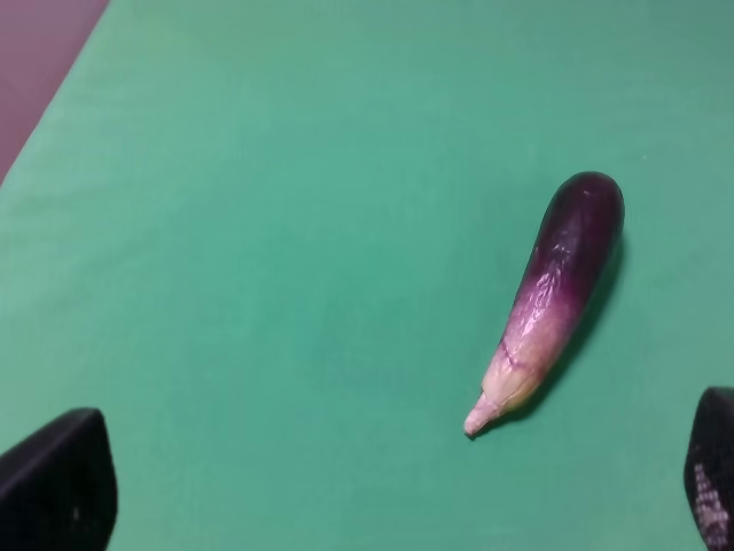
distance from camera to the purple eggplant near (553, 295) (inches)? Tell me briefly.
14.0 inches or so.
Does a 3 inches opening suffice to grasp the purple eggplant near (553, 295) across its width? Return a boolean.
True
